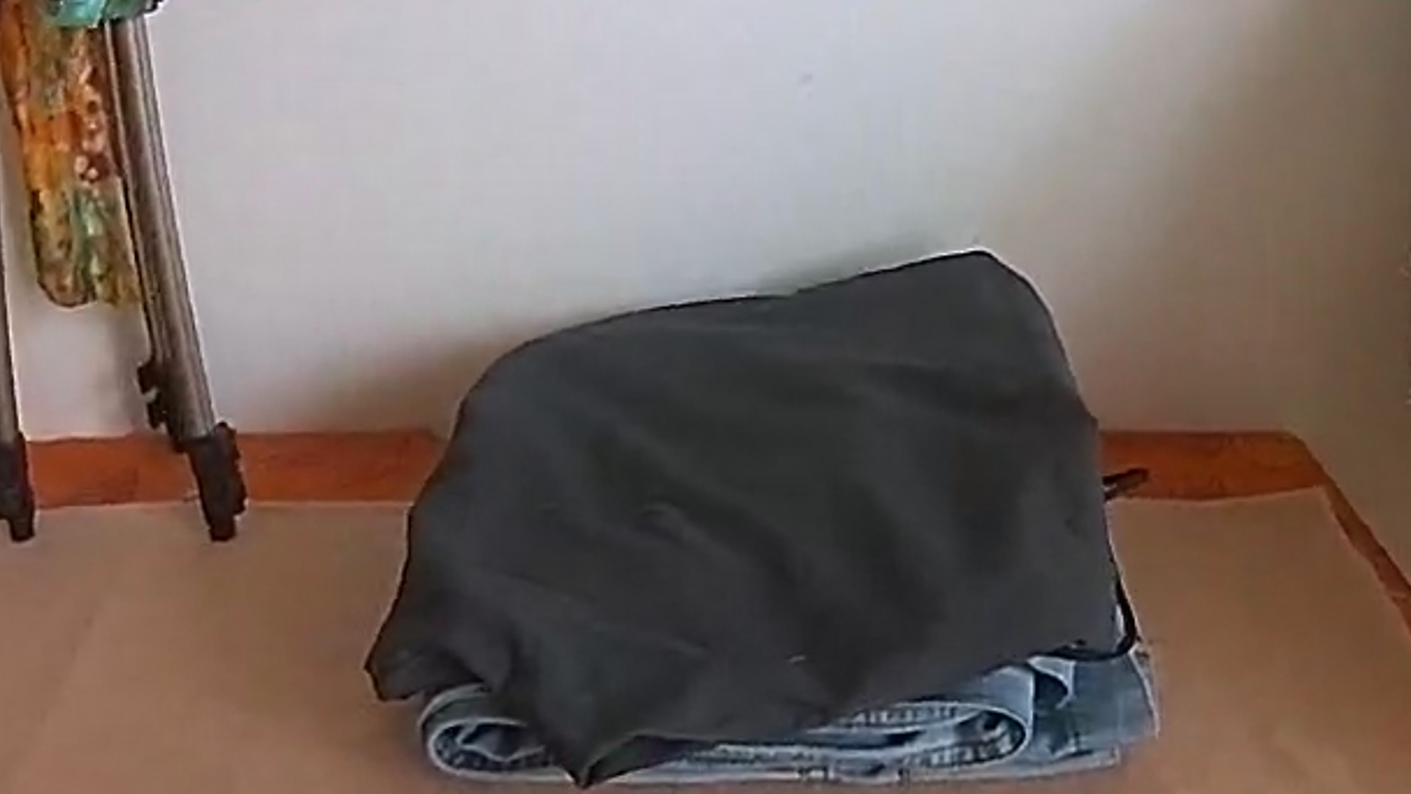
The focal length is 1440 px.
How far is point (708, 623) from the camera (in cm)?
48.2
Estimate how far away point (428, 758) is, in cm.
47.2
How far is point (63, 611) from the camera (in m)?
0.555
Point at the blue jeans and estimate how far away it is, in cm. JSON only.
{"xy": [831, 741], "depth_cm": 47.3}
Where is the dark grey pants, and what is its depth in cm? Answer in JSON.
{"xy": [762, 509], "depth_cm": 51.7}
